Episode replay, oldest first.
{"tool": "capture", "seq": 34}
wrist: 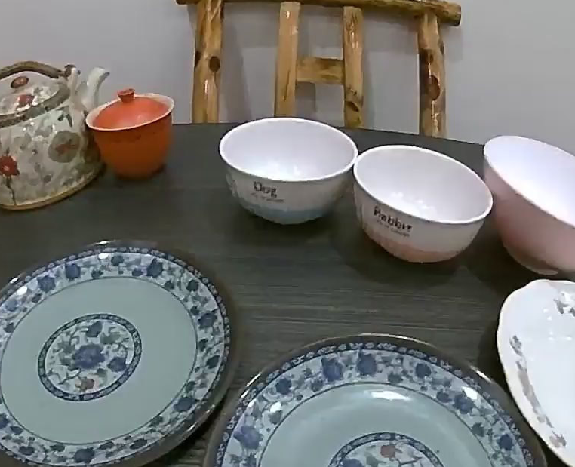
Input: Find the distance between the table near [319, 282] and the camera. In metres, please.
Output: 0.354
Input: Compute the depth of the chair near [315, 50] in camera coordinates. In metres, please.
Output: 0.703
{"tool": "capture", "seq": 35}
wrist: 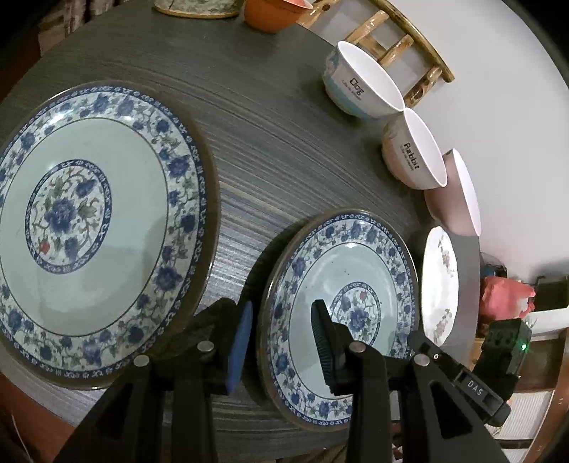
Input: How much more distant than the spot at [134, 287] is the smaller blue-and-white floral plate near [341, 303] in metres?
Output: 0.073
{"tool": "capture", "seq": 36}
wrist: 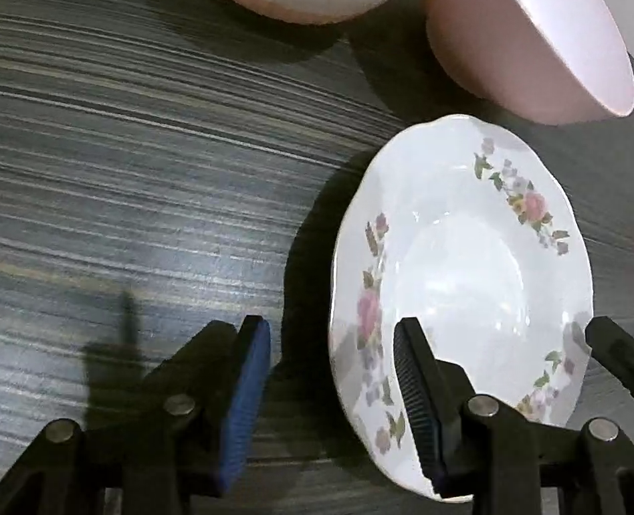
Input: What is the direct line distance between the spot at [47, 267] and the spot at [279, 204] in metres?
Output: 0.092
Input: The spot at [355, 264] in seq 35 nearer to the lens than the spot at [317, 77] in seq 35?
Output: yes
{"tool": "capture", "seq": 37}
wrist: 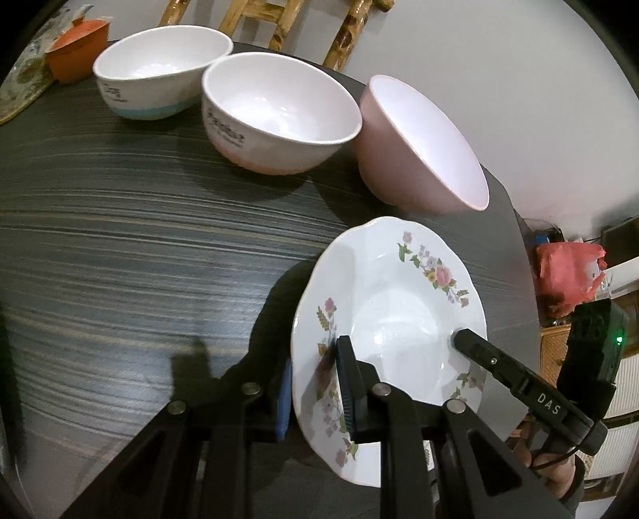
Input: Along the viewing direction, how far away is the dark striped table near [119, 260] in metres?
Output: 0.115
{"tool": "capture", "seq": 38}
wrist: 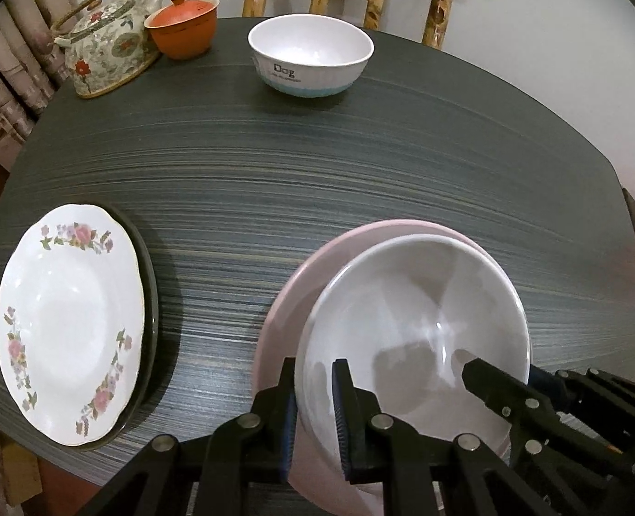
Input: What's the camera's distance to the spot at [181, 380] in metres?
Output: 0.168
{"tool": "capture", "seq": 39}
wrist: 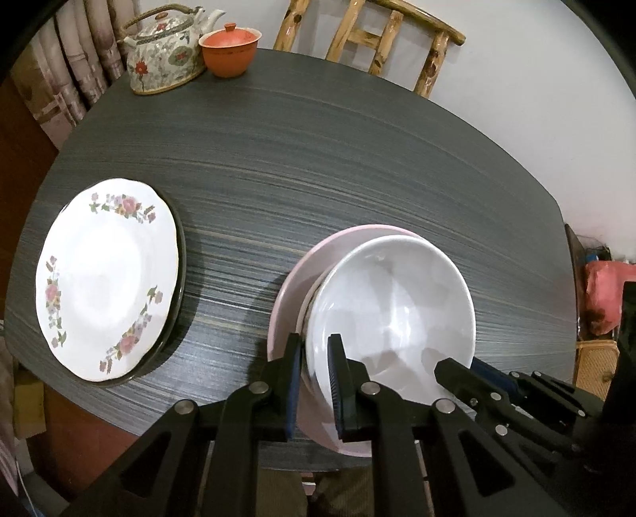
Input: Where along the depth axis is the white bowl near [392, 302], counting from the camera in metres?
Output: 0.170
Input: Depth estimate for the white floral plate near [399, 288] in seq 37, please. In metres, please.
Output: 0.163
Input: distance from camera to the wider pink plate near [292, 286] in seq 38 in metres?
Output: 0.111
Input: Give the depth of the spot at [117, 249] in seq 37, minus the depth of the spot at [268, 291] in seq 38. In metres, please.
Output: -0.079
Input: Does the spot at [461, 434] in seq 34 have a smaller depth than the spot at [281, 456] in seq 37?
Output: no
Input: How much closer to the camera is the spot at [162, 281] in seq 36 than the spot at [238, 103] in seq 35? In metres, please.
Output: 0.023
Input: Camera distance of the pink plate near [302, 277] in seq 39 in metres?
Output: 0.132
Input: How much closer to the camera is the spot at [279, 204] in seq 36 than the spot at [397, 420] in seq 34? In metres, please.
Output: 0.094
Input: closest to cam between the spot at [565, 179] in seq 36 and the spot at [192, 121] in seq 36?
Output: spot at [192, 121] in seq 36
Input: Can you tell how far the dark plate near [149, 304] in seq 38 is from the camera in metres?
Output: 0.149
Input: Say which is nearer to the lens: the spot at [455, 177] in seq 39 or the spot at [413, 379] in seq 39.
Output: spot at [413, 379] in seq 39
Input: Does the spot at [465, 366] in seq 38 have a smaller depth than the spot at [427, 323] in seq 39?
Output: yes
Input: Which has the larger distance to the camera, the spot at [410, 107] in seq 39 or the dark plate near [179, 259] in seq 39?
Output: spot at [410, 107] in seq 39
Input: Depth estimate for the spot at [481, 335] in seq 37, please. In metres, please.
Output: 0.169
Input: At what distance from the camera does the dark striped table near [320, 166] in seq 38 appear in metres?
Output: 0.231
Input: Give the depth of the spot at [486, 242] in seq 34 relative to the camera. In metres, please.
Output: 0.413
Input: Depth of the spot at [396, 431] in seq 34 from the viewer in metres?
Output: 0.249
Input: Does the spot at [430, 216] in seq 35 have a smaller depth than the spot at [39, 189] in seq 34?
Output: yes
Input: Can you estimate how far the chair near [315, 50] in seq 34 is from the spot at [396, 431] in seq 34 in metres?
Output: 0.611
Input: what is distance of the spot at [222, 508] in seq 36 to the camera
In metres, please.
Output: 0.135
